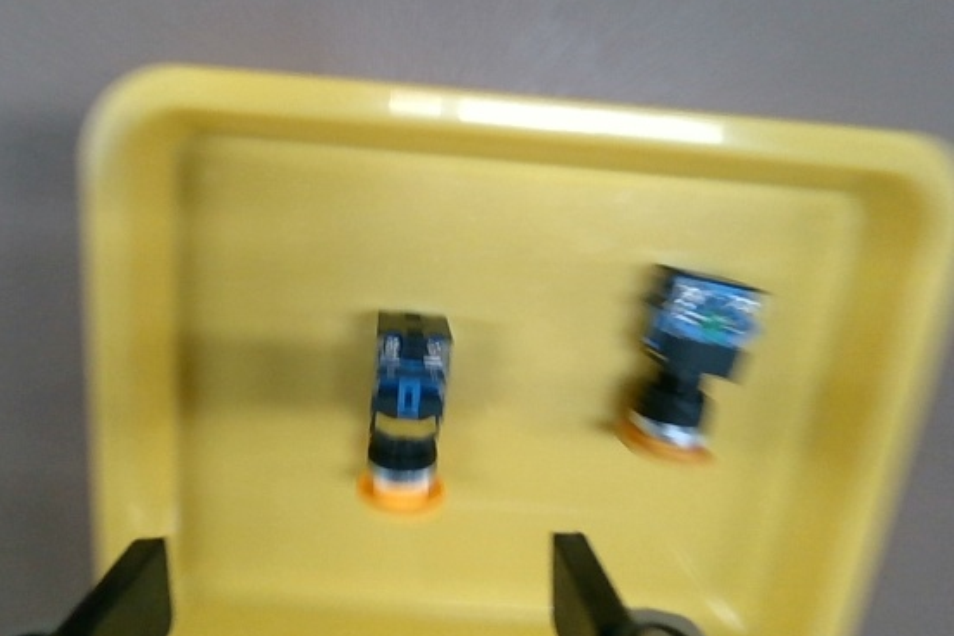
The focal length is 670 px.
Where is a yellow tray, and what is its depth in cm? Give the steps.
Location: (265, 211)
Opposite edges: (91, 367), (911, 435)
Size in pixels = √((911 - 91)² + (435 - 367)²) = 823 px
Physical size ≈ 33.3 cm
Depth = focal length × physical size / size in pixels = 670 × 33.3 / 823 = 27.1 cm
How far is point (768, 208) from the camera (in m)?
0.28
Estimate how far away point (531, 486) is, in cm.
30.8
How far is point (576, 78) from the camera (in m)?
0.26
